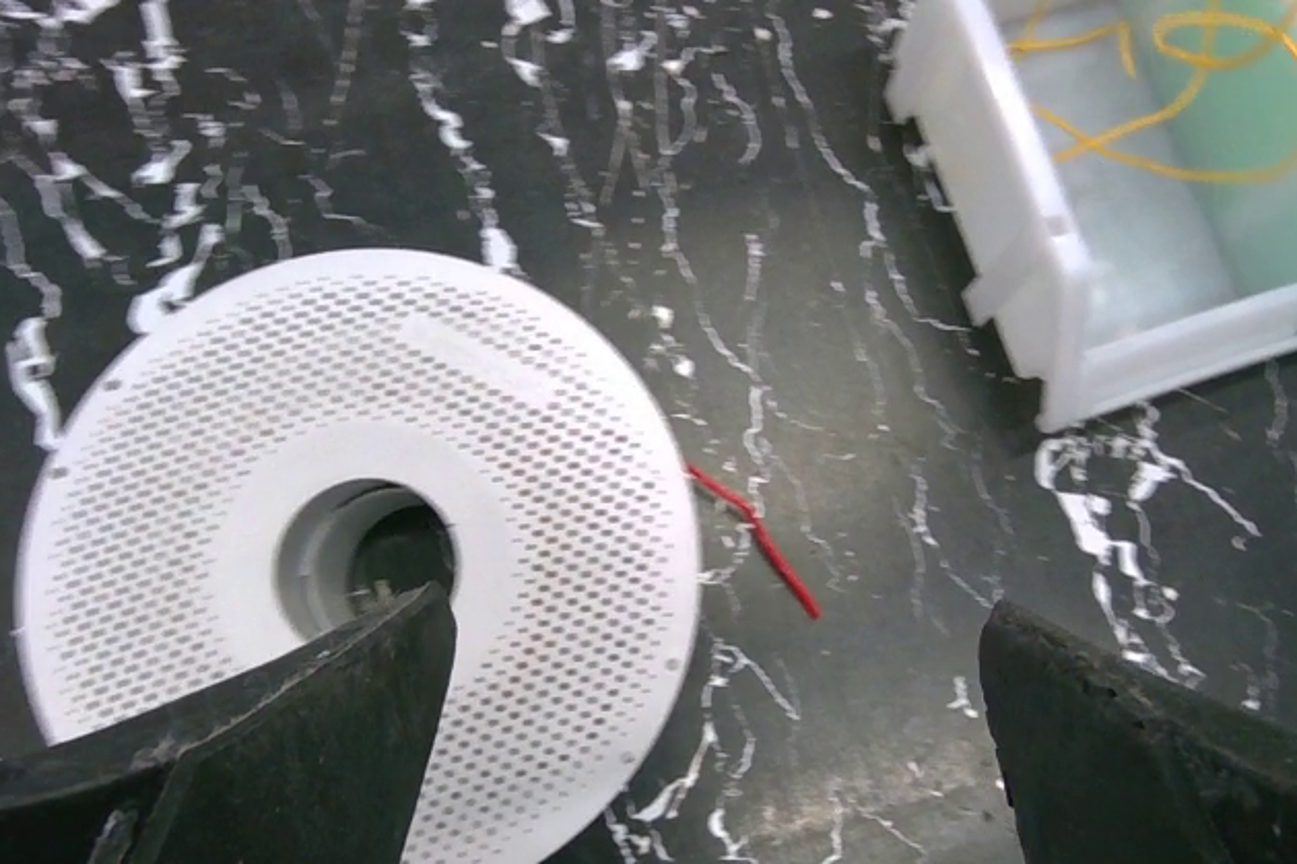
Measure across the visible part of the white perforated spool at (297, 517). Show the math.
True span ≈ 20.0 cm
Edges: (78, 406), (670, 707)
Span in the image = √((670 − 78)² + (707 − 406)²) = 664 px
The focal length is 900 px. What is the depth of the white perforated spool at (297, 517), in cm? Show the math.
Distance from the camera = focal length × true span / span in the image = 900 × 20.0 / 664 = 27.1 cm
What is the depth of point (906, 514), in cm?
34.1
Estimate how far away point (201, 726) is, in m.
0.086
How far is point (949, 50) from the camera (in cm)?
30.3
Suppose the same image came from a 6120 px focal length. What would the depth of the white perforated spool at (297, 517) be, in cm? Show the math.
Distance from the camera = focal length × true span / span in the image = 6120 × 20.0 / 664 = 184.3 cm
